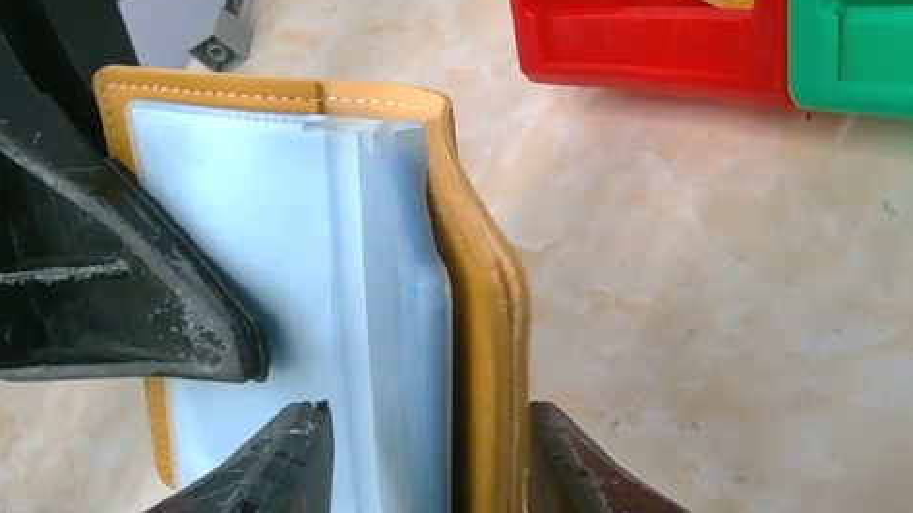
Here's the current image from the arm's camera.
**Question:** For a grab at the centre of this view, which way should the robot correct to get the red bin at pixel (612, 31), left or right? Return JSON.
**Answer:** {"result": "right"}

**Question:** To blur out the part of the red bin at pixel (612, 31) for privacy, which half of the image should I blur, left or right? Return JSON.
**Answer:** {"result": "right"}

